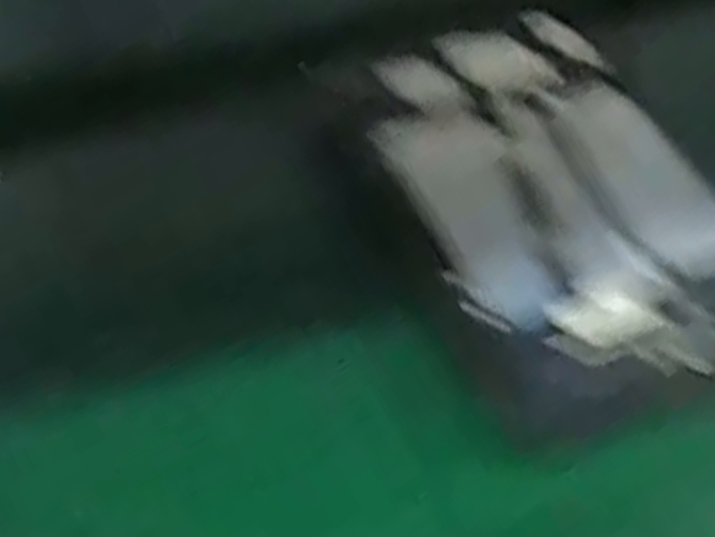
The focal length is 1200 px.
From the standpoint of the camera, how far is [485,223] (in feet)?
1.695

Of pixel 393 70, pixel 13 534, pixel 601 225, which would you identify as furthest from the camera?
pixel 393 70

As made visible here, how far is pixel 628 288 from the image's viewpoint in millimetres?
502

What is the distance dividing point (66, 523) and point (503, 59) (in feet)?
1.072

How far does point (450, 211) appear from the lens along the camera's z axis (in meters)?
0.519

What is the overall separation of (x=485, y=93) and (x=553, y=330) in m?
0.159

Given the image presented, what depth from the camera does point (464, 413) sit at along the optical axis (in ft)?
1.590

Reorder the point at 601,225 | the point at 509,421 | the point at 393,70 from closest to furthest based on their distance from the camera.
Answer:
the point at 509,421, the point at 601,225, the point at 393,70

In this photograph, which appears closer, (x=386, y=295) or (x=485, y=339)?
(x=485, y=339)

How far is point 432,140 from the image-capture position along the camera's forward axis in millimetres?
557

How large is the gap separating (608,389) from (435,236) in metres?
0.099

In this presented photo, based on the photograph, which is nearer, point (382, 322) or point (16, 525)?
point (16, 525)

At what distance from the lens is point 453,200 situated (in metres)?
0.524

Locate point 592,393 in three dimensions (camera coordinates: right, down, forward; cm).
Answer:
(9.3, 4.9, 47.2)

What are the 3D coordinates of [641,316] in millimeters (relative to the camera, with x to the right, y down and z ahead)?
(117, 20, 490)

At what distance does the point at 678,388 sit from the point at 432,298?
0.358 ft

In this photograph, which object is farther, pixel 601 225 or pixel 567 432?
pixel 601 225

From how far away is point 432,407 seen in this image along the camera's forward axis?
48.8 centimetres

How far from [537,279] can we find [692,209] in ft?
0.304

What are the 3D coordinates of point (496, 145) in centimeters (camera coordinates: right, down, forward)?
(6.5, -5.7, 56.1)

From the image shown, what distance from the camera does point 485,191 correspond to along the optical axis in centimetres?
53.0

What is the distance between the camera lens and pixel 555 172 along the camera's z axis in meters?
0.558

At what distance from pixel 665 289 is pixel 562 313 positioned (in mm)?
47
